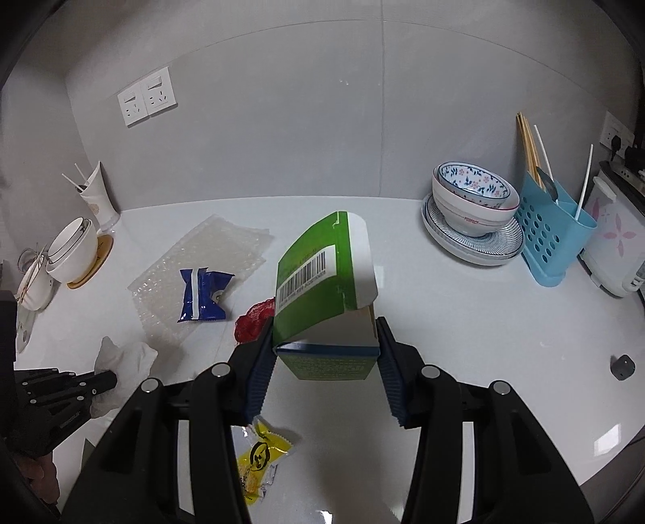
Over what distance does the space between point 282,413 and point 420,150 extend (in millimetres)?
438

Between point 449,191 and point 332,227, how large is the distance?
28.3cm

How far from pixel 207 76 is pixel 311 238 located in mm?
426

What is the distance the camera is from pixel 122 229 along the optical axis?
1.598 feet

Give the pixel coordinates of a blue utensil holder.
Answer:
(552, 238)

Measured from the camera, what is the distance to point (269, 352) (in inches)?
3.73

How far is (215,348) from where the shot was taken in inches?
10.71

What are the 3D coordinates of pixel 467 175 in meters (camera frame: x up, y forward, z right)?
(0.158, 0.380, 0.250)

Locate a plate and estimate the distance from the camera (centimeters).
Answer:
(508, 241), 33.8 centimeters

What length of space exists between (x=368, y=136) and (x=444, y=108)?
141 mm

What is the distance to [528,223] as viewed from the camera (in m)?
0.320

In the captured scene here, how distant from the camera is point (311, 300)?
8.8 cm

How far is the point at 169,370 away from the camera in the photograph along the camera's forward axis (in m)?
0.248

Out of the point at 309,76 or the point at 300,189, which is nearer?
the point at 309,76

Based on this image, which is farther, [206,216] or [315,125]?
[206,216]

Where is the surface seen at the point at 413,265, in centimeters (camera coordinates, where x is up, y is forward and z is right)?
(-0.4, 34.7, 12.2)

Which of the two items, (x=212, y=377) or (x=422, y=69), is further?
(x=422, y=69)

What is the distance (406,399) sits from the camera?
0.212ft

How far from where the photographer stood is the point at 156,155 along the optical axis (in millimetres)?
422
